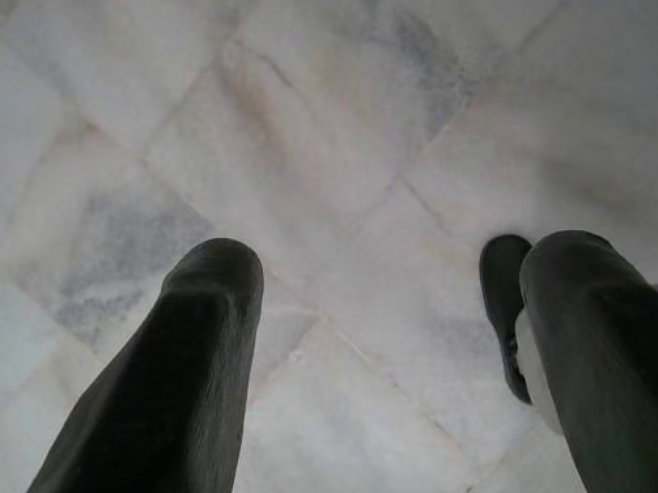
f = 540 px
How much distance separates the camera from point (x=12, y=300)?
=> 73.6 cm.
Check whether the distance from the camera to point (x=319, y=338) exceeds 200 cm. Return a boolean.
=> False
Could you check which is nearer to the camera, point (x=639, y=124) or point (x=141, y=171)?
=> Point (x=639, y=124).
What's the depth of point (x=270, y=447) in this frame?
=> 66.9 cm.
